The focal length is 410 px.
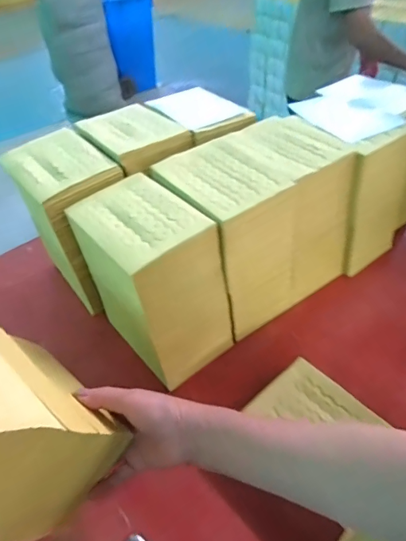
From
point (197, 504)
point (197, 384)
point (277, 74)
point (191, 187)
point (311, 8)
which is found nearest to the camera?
point (197, 504)

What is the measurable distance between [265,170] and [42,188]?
29.0 centimetres

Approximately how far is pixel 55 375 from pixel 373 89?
68.8 centimetres

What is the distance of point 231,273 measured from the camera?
1.873 feet

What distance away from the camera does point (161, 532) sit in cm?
42.0

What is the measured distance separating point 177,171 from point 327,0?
3.912ft

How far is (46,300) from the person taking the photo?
2.191 feet

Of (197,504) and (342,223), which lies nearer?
(197,504)

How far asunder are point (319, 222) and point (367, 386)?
230 millimetres

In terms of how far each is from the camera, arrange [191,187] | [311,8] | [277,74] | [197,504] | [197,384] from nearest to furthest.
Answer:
[197,504], [191,187], [197,384], [311,8], [277,74]

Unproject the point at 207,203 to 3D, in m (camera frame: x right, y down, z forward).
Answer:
(0.006, -0.080, 0.481)

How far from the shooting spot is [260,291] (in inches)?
23.92

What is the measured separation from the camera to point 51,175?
542 millimetres

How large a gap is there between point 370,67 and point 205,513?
1836mm

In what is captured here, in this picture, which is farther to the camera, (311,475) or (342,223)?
(342,223)

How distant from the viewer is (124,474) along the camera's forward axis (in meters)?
0.414

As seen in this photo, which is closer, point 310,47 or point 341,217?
point 341,217

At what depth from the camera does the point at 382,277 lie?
68.6 cm

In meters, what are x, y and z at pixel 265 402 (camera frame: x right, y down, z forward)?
(0.076, 0.159, 0.489)

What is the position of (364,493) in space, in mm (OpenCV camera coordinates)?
(132, 182, 332)

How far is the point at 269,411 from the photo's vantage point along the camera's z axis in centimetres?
48.4

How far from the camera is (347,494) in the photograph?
33.6 centimetres

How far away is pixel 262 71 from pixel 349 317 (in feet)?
7.967
